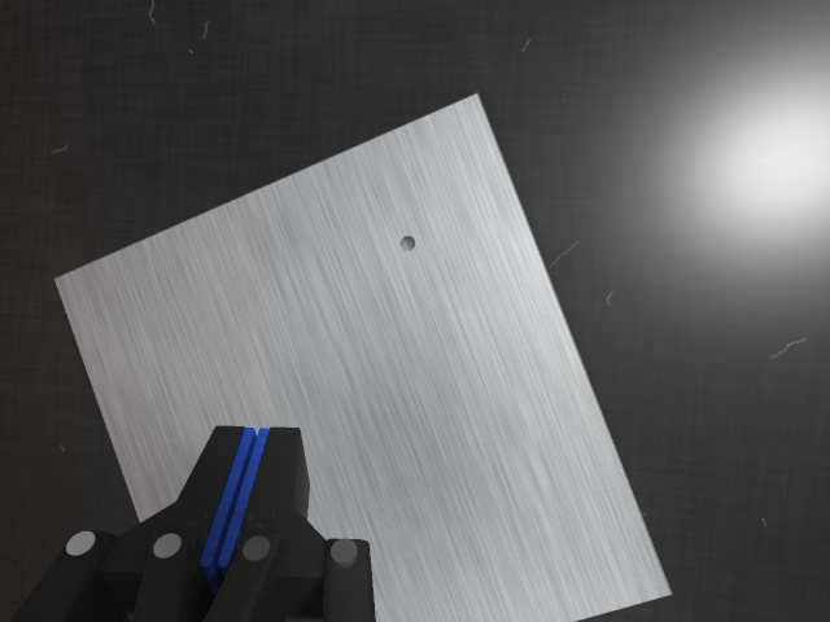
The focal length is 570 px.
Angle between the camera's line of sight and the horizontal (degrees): 81
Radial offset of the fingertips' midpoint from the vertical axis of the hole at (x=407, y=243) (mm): 58
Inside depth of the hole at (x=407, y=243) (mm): 4
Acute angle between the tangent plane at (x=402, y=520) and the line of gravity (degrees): 90
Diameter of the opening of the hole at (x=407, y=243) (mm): 4
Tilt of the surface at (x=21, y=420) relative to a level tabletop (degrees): 0
